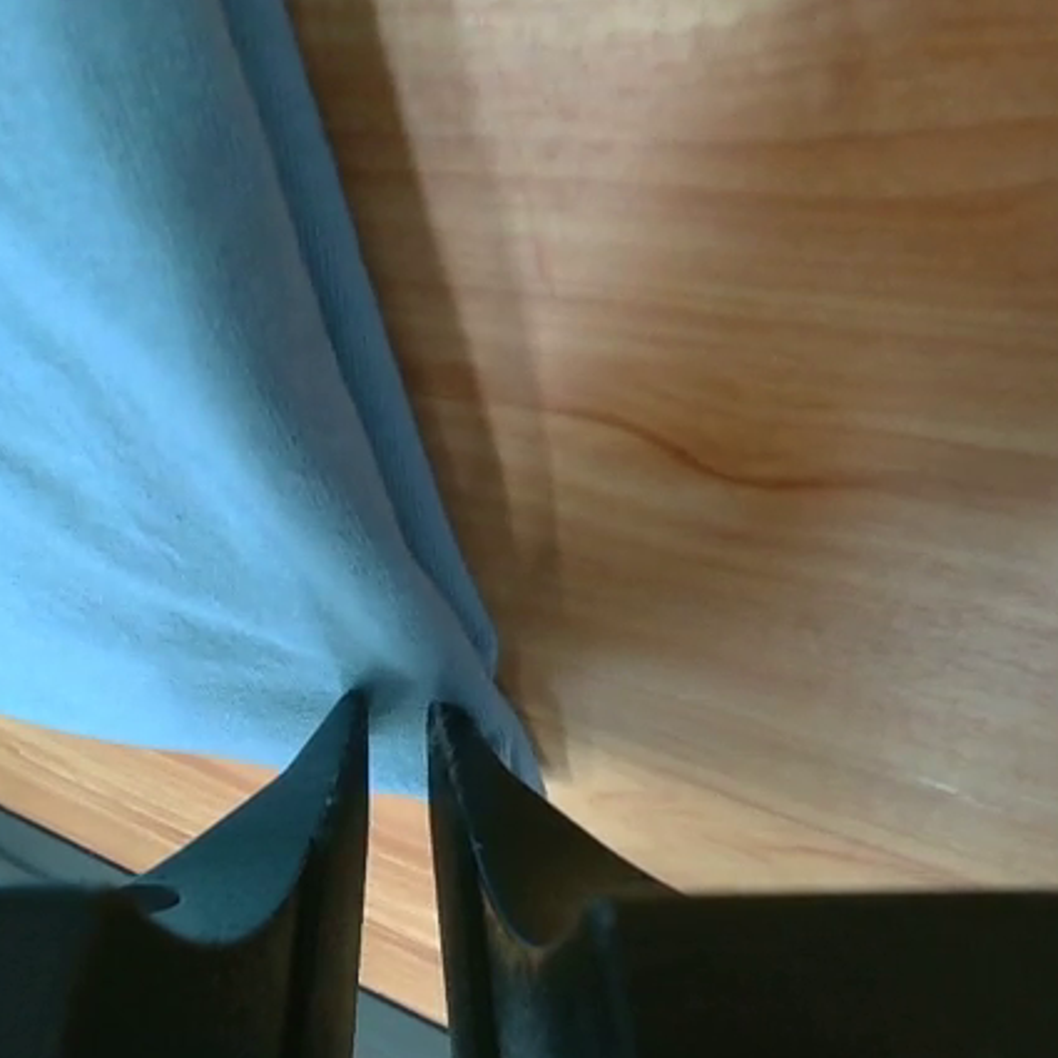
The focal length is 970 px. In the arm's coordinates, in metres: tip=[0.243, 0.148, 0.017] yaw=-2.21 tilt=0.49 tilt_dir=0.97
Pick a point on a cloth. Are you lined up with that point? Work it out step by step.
Cloth: pixel (11, 369)
Spot straight below the gripper: (400, 721)
Gap right in the picture ≈ -0.061 m
Gap up in the picture ≈ 0.045 m
Picture right, in the arm's axes = (cos(yaw), sin(yaw)) = (cos(-2.21), sin(-2.21)) = (-0.597, -0.803)
Picture up, in the arm's axes = (-sin(yaw), cos(yaw)) = (0.803, -0.597)
Move = gap right * picture right + gap up * picture up = -0.061 * (-0.597, -0.803) + 0.045 * (0.803, -0.597) = (0.073, 0.022) m
New position = tip + move = (0.243, 0.148) + (0.073, 0.022) = (0.316, 0.170) m
Distance to move = sqrt(0.073^2 + 0.022^2) = 0.076 m
Lined up (within 0.02 m)? 0.076 >= 0.02, so no
